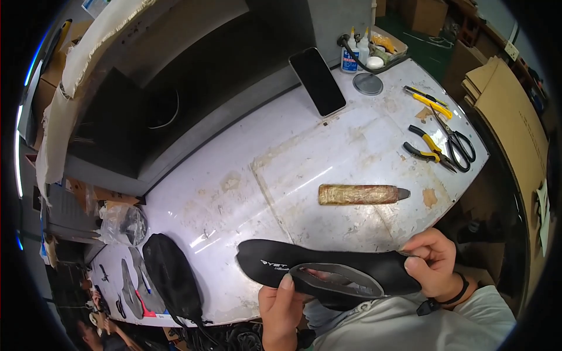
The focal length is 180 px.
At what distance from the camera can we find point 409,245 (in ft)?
0.50

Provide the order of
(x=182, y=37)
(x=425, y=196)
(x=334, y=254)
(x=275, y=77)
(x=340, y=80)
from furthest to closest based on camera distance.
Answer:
(x=182, y=37), (x=340, y=80), (x=275, y=77), (x=425, y=196), (x=334, y=254)

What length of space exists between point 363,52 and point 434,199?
391mm

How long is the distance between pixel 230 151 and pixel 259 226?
19.9 centimetres

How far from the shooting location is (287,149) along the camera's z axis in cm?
40.5

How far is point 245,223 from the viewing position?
1.236ft

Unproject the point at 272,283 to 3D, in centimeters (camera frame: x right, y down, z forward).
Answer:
(-2.0, 16.1, 22.3)

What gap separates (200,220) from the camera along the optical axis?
40.8cm

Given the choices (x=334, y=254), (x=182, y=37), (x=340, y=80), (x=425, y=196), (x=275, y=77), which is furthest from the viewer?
(x=182, y=37)

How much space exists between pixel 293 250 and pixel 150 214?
0.53 m

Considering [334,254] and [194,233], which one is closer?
[334,254]

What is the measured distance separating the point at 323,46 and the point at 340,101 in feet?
0.46

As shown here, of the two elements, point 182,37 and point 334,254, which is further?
point 182,37

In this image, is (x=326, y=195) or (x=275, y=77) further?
(x=275, y=77)

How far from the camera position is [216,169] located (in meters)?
0.43

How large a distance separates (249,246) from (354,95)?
1.332ft

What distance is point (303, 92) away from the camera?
1.429 ft

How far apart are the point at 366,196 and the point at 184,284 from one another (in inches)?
17.80

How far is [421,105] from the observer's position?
0.35 metres

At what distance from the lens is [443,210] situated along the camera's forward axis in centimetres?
27.6

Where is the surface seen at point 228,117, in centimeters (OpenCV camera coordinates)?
(-14.2, -13.3, 41.6)

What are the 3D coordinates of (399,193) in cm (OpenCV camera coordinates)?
(22.5, 4.3, 30.7)

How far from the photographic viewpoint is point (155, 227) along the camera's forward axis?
1.448 ft
